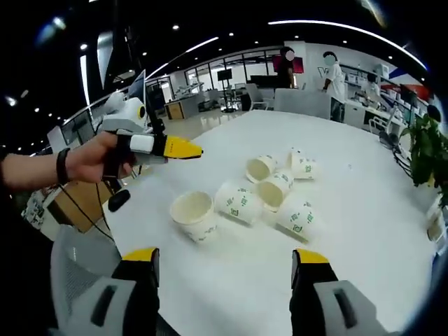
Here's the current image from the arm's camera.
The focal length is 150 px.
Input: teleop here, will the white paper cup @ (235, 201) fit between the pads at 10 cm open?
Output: yes
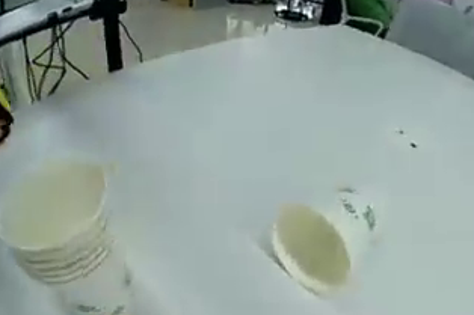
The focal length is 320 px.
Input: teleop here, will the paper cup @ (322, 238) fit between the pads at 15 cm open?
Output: yes
